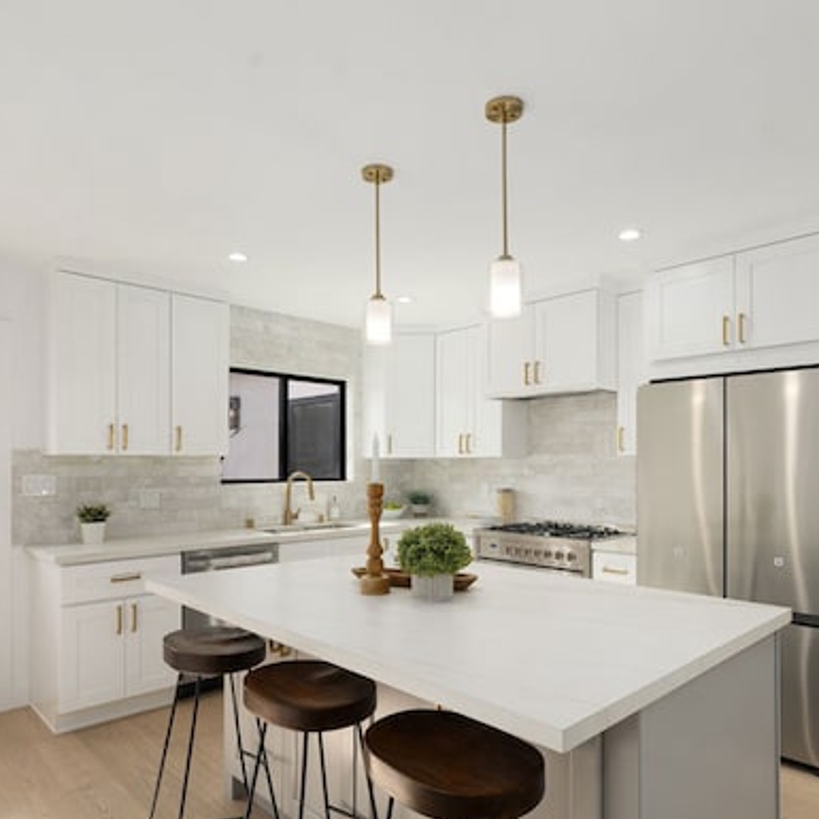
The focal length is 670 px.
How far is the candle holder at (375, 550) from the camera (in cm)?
219.3
